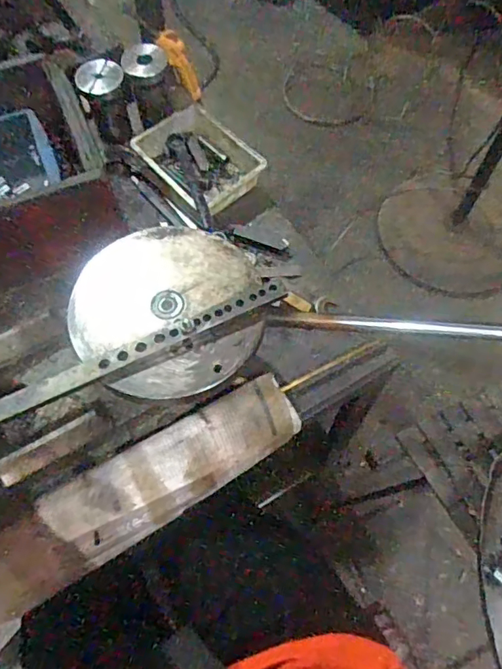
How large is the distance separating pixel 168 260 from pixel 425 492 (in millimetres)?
393

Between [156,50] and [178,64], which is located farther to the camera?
[178,64]

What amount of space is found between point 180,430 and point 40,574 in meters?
0.21

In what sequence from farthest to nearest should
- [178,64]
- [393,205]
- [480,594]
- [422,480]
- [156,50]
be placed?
[393,205], [178,64], [156,50], [422,480], [480,594]

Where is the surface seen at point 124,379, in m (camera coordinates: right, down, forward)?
(-0.118, 0.042, 0.472)

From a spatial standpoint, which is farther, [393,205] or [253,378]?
[393,205]

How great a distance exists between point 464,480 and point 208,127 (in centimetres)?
61.9

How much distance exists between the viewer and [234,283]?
51.7cm

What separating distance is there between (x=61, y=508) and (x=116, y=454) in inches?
3.03

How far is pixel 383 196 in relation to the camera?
61.50 inches

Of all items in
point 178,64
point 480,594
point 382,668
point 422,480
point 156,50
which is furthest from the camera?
point 178,64

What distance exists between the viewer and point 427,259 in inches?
64.76

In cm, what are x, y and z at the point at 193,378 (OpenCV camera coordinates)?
(-5.4, 4.1, 47.3)

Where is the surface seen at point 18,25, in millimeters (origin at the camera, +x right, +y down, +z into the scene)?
(-375, -500, 819)

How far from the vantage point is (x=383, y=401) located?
2.057ft

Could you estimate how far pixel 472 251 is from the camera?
1627 mm

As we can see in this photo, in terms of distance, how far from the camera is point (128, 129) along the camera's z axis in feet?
2.51

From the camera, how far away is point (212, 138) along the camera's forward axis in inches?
30.95

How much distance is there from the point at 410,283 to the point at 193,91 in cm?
102.5

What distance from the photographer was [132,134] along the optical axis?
0.77 metres

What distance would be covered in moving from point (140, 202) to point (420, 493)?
1.813ft

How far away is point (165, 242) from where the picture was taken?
53.8 cm
